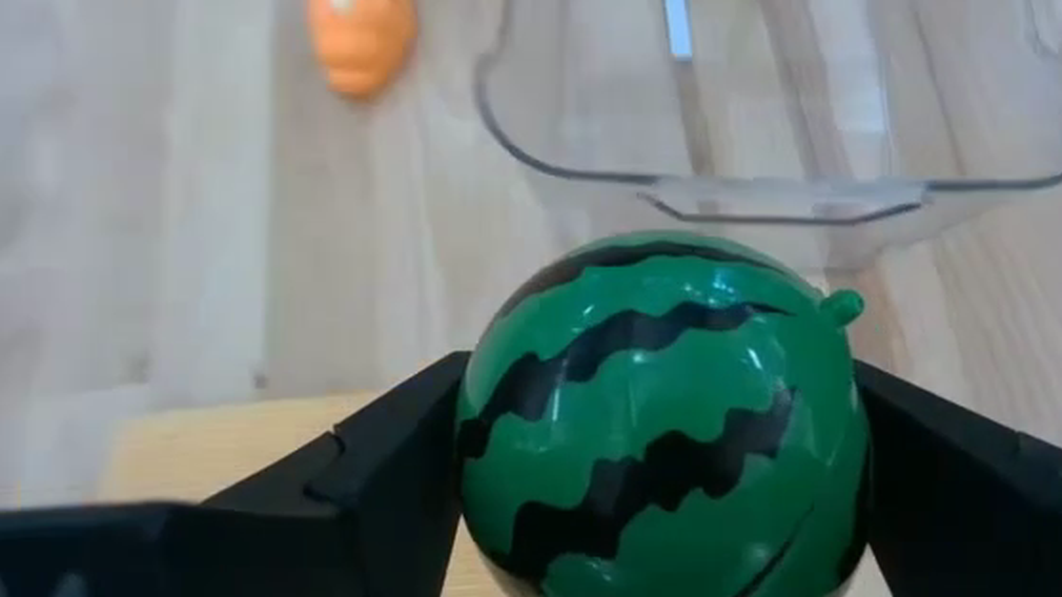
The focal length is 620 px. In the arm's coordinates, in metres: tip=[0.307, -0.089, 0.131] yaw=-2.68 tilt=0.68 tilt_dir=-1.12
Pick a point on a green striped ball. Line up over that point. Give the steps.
Green striped ball: pixel (662, 432)
Where the gripper would land: (662, 388)
Error right in the picture ≈ -0.004 m
Error up in the picture ≈ -0.012 m
Picture right, in the arm's axes = (cos(yaw), sin(yaw)) = (cos(-2.68), sin(-2.68)) = (-0.895, -0.445)
Picture up, in the arm's axes = (-sin(yaw), cos(yaw)) = (0.445, -0.895)
Move = error right · picture right + error up · picture up = -0.004 · (-0.895, -0.445) + (-0.012) · (0.445, -0.895) = (-0.002, 0.013) m
Goal = tip + move = (0.307, -0.089) + (-0.002, 0.013) = (0.305, -0.076) m
Distance to move = √((-0.002)² + 0.013²) = 0.013 m
Lined up to begin with (within 0.02 m)? 0.013 < 0.02, so yes
